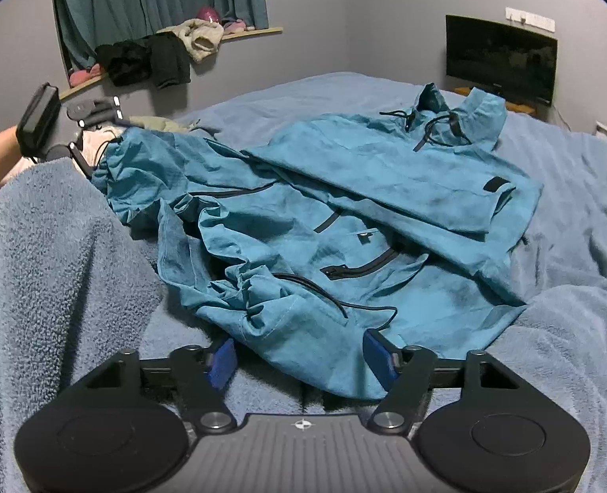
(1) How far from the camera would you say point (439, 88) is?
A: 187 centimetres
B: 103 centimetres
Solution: A
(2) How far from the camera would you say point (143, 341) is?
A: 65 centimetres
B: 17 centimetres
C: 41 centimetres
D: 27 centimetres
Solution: B
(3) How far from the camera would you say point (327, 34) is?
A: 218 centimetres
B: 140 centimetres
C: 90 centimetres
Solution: A
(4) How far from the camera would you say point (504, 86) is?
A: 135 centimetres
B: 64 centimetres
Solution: A
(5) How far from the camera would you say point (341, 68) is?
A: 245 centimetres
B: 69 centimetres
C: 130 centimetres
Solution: A
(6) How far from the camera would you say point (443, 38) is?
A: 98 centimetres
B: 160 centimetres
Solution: B
